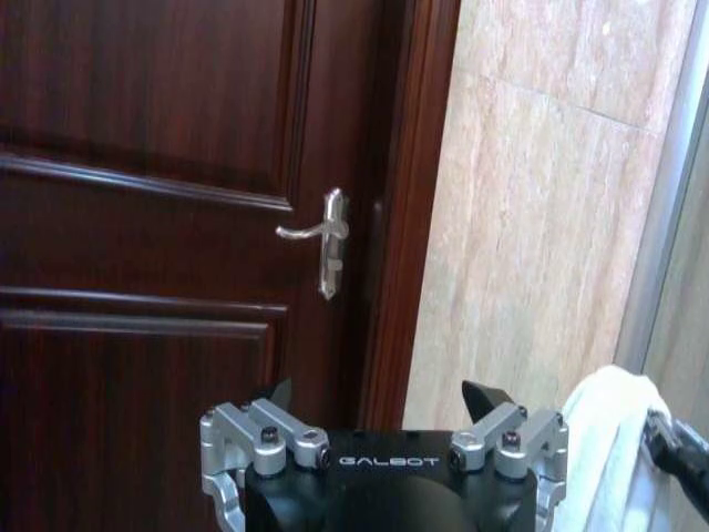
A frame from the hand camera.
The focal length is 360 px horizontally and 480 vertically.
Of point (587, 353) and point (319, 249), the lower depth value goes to point (319, 249).
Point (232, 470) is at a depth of 0.167 meters.
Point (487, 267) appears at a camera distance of 0.661 meters.
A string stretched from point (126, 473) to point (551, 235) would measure 0.841 meters.
